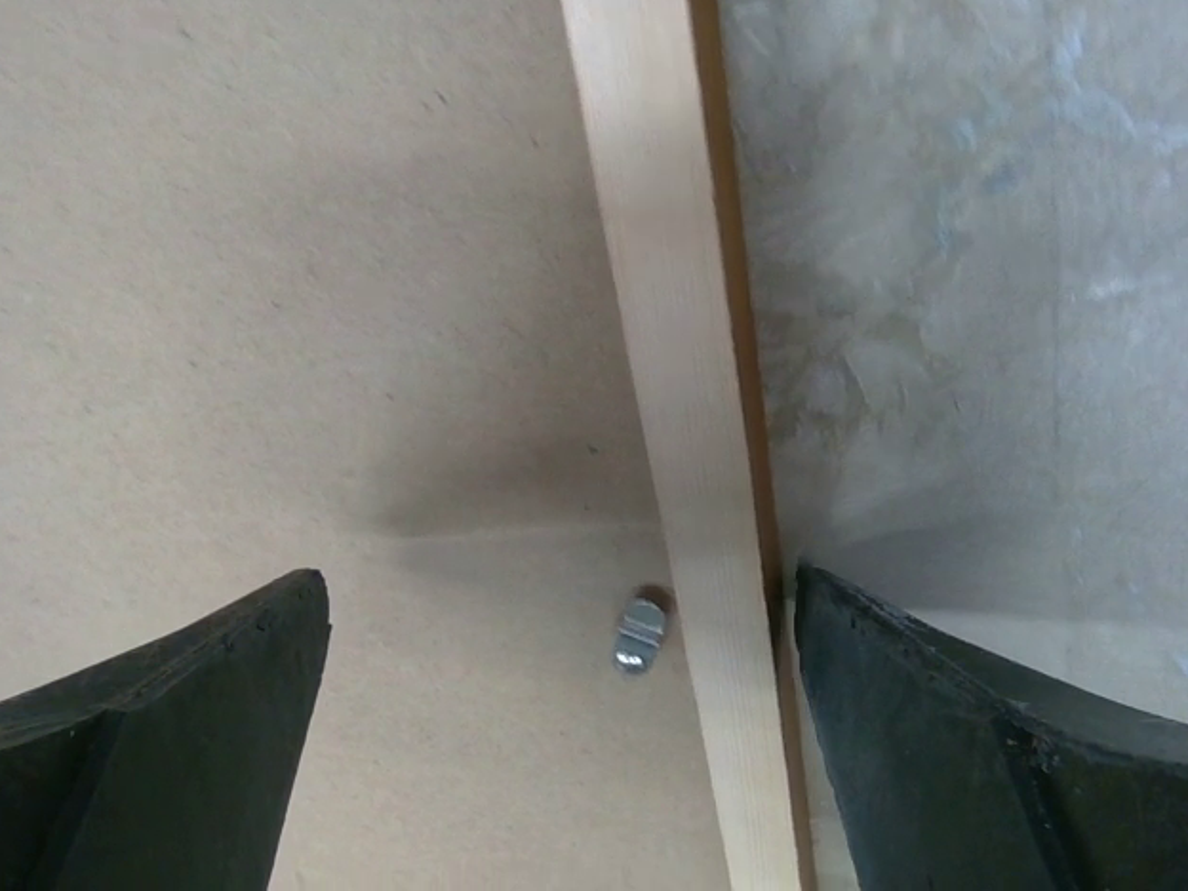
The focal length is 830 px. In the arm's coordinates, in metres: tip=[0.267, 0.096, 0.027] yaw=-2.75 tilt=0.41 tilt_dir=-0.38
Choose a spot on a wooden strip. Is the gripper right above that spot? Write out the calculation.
Wooden strip: at (640, 19)
Where the gripper would land: (583, 541)
Gap right in the image ≈ 0.010 m
Gap up in the image ≈ 0.091 m
Image right, in the arm's axes = (cos(yaw), sin(yaw)) = (cos(-2.75), sin(-2.75)) = (-0.924, -0.382)
Image up, in the arm's axes = (-sin(yaw), cos(yaw)) = (0.382, -0.924)
Move = gap right × image right + gap up × image up = 0.010 × (-0.924, -0.382) + 0.091 × (0.382, -0.924) = (0.026, -0.088) m
Target = tip + move = (0.267, 0.096) + (0.026, -0.088) = (0.293, 0.008) m
Distance to move = √(0.026² + (-0.088)²) = 0.092 m
Lined up (within 0.02 m)? 0.092 ≥ 0.02, so no
